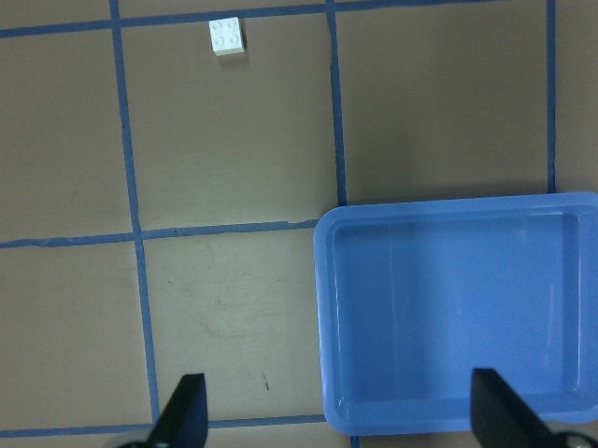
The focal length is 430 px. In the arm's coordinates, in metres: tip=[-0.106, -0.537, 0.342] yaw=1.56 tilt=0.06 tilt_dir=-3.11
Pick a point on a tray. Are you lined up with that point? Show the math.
Tray: pixel (436, 289)
Going straight down, the gripper lands at: (316, 262)
Offset right in the image ≈ 0.140 m
Offset up in the image ≈ -0.039 m
Image right, in the arm's axes = (cos(yaw), sin(yaw)) = (cos(1.56), sin(1.56)) = (0.011, 1.000)
Image up, in the arm's axes = (-sin(yaw), cos(yaw)) = (-1.000, 0.011)
Move = offset right * image right + offset up * image up = 0.140 * (0.011, 1.000) + (-0.039) * (-1.000, 0.011) = (0.041, 0.140) m
New position = tip + move = (-0.106, -0.537) + (0.041, 0.140) = (-0.065, -0.397) m
Distance to move = sqrt(0.041^2 + 0.140^2) = 0.146 m
Lined up (within 0.02 m)? 0.146 >= 0.02, so no
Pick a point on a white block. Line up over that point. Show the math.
White block: pixel (225, 32)
Going straight down, the gripper lands at: (316, 262)
Offset right in the image ≈ -0.092 m
Offset up in the image ≈ 0.251 m
Image right, in the arm's axes = (cos(yaw), sin(yaw)) = (cos(1.56), sin(1.56)) = (0.011, 1.000)
Image up, in the arm's axes = (-sin(yaw), cos(yaw)) = (-1.000, 0.011)
Move = offset right * image right + offset up * image up = -0.092 * (0.011, 1.000) + 0.251 * (-1.000, 0.011) = (-0.252, -0.089) m
New position = tip + move = (-0.106, -0.537) + (-0.252, -0.089) = (-0.358, -0.626) m
Distance to move = sqrt((-0.252)^2 + (-0.089)^2) = 0.267 m
Already lined up (within 0.02 m)? 0.267 >= 0.02, so no
